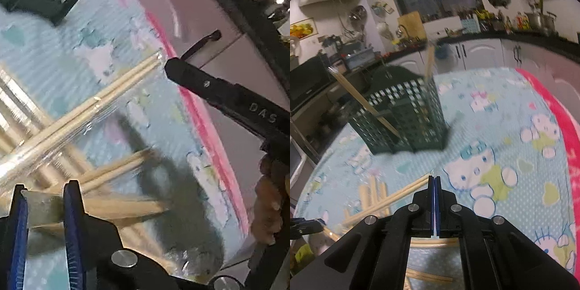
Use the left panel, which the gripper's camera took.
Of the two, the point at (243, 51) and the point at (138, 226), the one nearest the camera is the point at (138, 226).
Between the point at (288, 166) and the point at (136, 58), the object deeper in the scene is the point at (136, 58).
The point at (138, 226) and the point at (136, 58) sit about 9.8 inches from each other.
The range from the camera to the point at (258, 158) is 24.0 inches.
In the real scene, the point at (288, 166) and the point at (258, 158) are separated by 15.0 inches, point to point.
